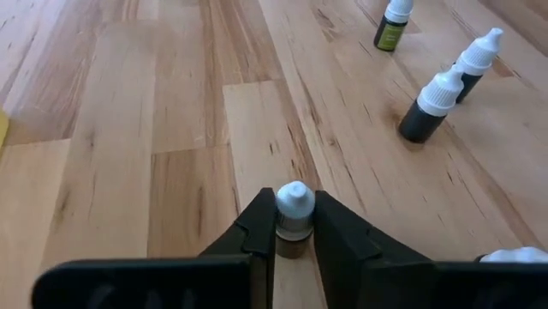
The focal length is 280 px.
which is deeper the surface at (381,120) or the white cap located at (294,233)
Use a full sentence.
Ranking the surface at (381,120) and the white cap located at (294,233) by depth, the farther comes out as the surface at (381,120).
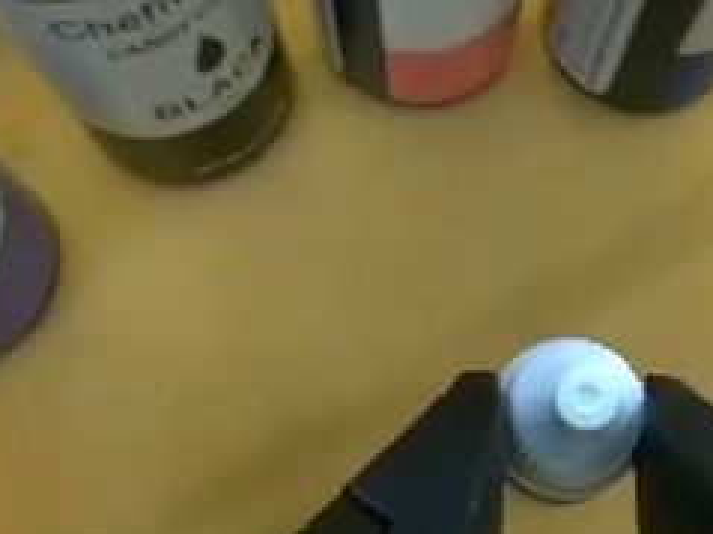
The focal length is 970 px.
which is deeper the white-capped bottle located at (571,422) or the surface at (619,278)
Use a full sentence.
Ranking the white-capped bottle located at (571,422) and the surface at (619,278) by depth, the farther comes out as the surface at (619,278).
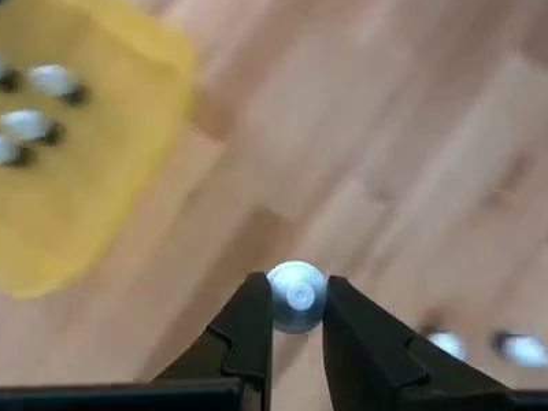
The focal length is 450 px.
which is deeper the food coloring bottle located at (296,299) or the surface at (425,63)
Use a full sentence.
Ranking the food coloring bottle located at (296,299) and the surface at (425,63) by depth, the farther comes out as the surface at (425,63).
